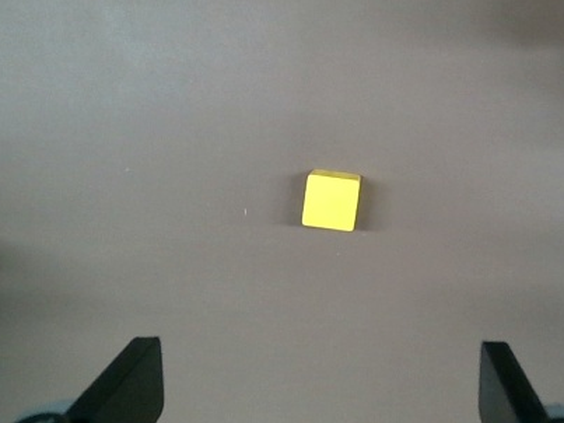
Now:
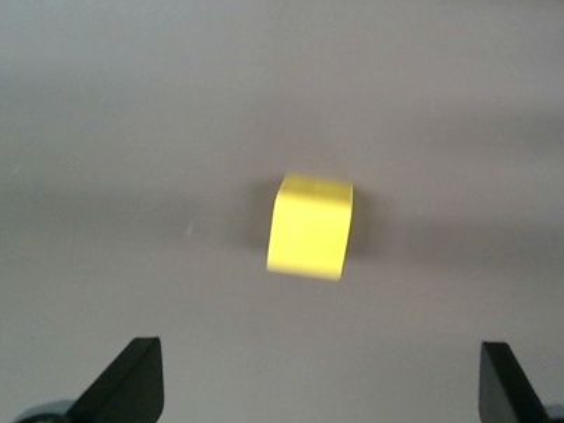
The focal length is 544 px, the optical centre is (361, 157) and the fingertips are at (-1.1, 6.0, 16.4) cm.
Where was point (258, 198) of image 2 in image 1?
[292, 184]
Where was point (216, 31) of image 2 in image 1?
[265, 71]
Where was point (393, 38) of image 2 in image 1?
[388, 73]
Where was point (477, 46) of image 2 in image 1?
[445, 77]
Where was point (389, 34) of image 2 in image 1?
[385, 70]
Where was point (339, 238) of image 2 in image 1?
[350, 203]
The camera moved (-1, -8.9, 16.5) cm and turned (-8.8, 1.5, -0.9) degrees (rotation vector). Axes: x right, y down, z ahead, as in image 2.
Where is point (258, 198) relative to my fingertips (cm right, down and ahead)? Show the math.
Same point in image 1: (292, 184)
Lens distortion: small
Without the rotation = (292, 184) rotated by (8.8, -1.5, 0.9) degrees = (277, 99)
Disparity in y = 99 - 198 = -99 px
Pixels from centre = 99 - 157 = -58 px
Depth = (focal length * move down - pixels from centre * move ahead) / disparity = (544 * (-8.9) - (-58) * 16.5) / (-99) = (-4841.6 - (-957)) / (-99) = -3884.6 / (-99) = 39.2 cm
Right of the camera = (x - centre x) * depth / focal length = (258 - 361) * 39.2 / 544 = -7.4 cm
Down from the camera = (y - centre y) * depth / focal length = (198 - 157) * 39.2 / 544 = 3.0 cm
Offset = (right, down, depth) - fingertips = (-7.4, 3.0, 39.2) - (-1.1, 6.0, 16.4) = (-6.3, -3.0, 22.8) cm
Is that point where the fingertips would close? no
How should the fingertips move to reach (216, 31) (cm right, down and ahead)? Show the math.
Same point in image 1: (265, 71)
Lens distortion: small
Without the rotation = (265, 71) rotated by (8.8, -1.5, 0.9) degrees = (248, -20)
Disparity in y = -20 - 31 = -51 px
Pixels from centre = -20 - 157 = -177 px
Depth = (focal length * move down - pixels from centre * move ahead) / disparity = (544 * (-8.9) - (-177) * 16.5) / (-51) = (-4841.6 - (-2920.5)) / (-51) = -1921.1 / (-51) = 37.7 cm
Right of the camera = (x - centre x) * depth / focal length = (216 - 361) * 37.7 / 544 = -10.0 cm
Down from the camera = (y - centre y) * depth / focal length = (31 - 157) * 37.7 / 544 = -8.7 cm
Offset = (right, down, depth) - fingertips = (-10.0, -8.7, 37.7) - (-1.1, 6.0, 16.4) = (-8.9, -14.7, 21.3) cm
Is that point where the fingertips would close? no
